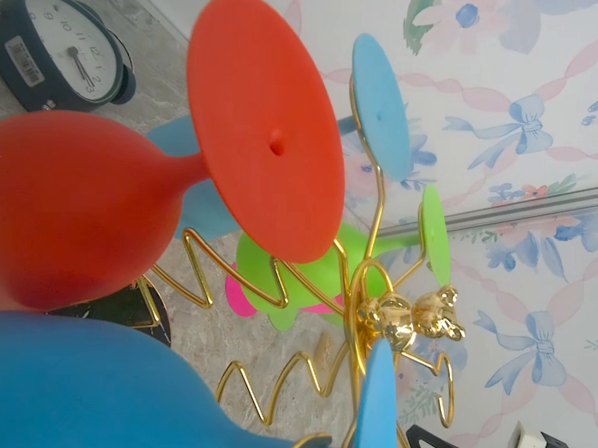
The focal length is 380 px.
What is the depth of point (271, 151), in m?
0.117
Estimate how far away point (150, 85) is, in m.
0.435
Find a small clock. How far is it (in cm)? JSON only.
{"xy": [48, 41], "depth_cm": 29.4}
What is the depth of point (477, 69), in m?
0.551
